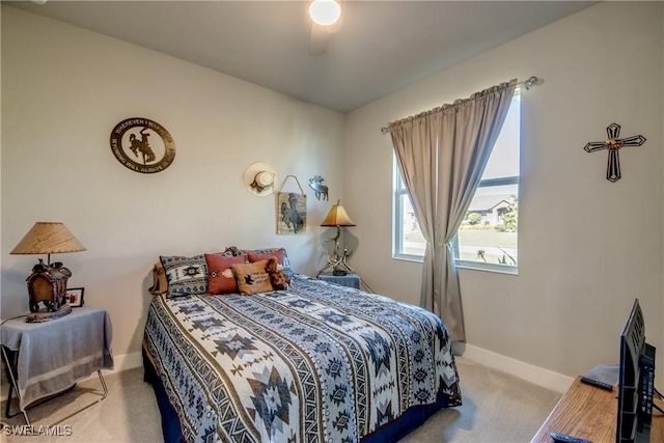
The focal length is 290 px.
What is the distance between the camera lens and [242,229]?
10.5 feet

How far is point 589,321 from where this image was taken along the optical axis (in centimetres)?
211

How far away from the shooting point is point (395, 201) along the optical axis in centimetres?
350

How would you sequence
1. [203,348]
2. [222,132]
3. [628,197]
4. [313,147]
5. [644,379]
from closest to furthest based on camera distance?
[644,379]
[203,348]
[628,197]
[222,132]
[313,147]

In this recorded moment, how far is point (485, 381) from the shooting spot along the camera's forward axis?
235 cm

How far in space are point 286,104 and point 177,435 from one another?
10.7 ft

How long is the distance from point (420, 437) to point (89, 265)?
277 cm

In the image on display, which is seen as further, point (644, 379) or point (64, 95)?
point (64, 95)

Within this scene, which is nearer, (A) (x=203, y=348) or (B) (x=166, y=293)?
(A) (x=203, y=348)

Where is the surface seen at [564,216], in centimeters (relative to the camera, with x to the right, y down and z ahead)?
(179, -4, 221)

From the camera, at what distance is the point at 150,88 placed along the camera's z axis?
105 inches

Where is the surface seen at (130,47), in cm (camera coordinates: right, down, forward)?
(-179, -154, 255)

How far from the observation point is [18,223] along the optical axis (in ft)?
6.96

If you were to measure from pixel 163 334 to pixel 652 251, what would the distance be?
319 cm

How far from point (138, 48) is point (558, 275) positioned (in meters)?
4.04

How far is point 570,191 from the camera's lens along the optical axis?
2.19 meters

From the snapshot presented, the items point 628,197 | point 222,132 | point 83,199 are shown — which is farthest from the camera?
point 222,132

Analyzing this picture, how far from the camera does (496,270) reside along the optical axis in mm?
2604

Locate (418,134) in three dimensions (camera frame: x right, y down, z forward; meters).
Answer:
(0.93, -0.93, 3.08)

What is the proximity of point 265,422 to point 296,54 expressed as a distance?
2808 mm

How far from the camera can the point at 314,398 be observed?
1.27 meters

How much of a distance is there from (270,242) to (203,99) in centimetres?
166

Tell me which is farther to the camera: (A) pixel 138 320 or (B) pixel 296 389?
(A) pixel 138 320
